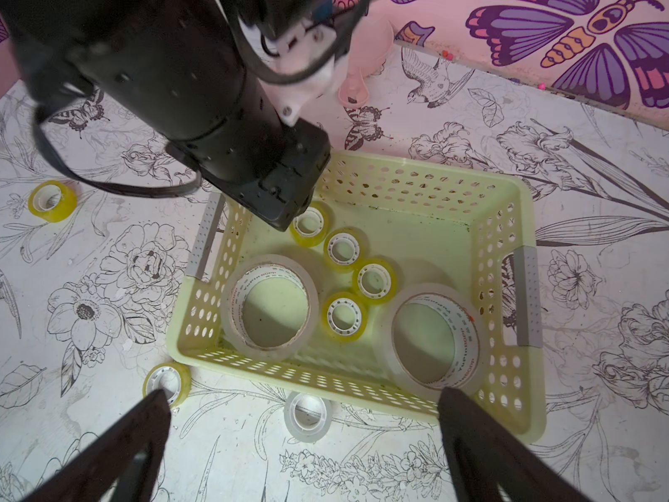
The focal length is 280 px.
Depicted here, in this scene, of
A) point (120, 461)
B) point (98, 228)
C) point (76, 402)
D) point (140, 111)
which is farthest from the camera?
point (98, 228)

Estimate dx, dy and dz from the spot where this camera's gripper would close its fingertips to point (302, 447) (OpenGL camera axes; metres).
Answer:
(-0.023, -0.131, -0.184)

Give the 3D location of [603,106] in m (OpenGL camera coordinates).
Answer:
(0.378, 0.193, -0.444)

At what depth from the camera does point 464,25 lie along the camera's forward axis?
0.432 m

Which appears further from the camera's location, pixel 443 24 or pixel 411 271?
pixel 443 24

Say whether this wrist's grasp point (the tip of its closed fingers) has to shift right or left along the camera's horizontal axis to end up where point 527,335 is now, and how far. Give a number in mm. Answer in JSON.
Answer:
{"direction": "right", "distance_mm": 163}

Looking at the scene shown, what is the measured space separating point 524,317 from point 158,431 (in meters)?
0.269

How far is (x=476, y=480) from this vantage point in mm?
87

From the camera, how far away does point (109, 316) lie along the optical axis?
0.984 ft

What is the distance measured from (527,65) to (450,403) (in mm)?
521

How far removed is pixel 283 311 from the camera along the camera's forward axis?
1.032ft

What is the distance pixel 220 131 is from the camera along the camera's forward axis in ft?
0.455

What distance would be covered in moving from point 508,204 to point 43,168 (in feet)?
1.900

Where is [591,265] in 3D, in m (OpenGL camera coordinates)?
(0.290, -0.015, -0.357)

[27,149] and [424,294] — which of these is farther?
[27,149]

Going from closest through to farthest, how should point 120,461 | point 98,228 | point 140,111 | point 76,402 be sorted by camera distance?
point 120,461 < point 140,111 < point 76,402 < point 98,228

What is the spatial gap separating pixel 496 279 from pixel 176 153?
29.8cm

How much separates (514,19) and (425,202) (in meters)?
0.286

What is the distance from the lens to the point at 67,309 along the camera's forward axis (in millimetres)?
299

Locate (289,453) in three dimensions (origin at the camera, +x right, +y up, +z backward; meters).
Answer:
(-0.046, -0.185, -0.277)

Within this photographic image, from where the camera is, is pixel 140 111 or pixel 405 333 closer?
pixel 140 111

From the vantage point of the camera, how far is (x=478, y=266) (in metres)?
0.332

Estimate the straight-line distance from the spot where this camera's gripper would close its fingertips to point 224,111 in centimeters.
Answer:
12.5

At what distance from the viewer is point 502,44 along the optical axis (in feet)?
1.429

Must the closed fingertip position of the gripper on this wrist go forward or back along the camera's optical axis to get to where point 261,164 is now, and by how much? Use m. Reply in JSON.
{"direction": "forward", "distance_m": 0.079}

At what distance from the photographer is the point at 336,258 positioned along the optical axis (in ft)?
1.103

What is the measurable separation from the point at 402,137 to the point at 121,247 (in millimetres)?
389
